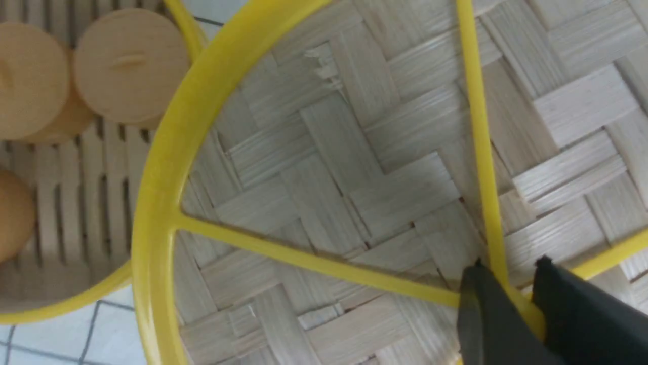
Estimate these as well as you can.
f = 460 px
<question>What's the length of the vector from the lid at x=354, y=152 to the spot at x=582, y=94? Round it.</question>
<answer>The distance is about 0.07 m.</answer>
<question>Of the two, the spot at x=362, y=265 and the spot at x=478, y=333, which one is farther back?</question>
<answer>The spot at x=362, y=265, by depth.</answer>
<question>Does the lid at x=354, y=152 sit beyond the 0.23 m mark from the camera? (Y/N)</question>
<answer>N</answer>
<question>What is the depth value of the spot at x=616, y=134? Round it.</question>
<answer>About 0.13 m.</answer>
<question>How far does the spot at x=374, y=165 lie from the point of view of this shot? Round it.</question>
<answer>About 0.14 m from the camera.</answer>
